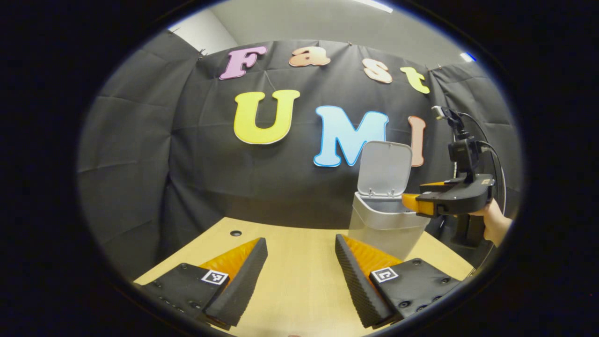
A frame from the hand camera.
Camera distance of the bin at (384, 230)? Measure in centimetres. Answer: approximately 29.8 cm
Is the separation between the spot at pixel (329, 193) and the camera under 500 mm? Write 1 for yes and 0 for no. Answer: 0
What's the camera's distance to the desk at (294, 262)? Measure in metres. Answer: approximately 0.470 m
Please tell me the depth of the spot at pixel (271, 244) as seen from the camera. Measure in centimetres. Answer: approximately 59.5 cm
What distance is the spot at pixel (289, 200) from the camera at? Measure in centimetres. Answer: approximately 75.7 cm
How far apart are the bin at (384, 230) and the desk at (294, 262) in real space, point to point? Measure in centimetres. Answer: approximately 36.0 cm
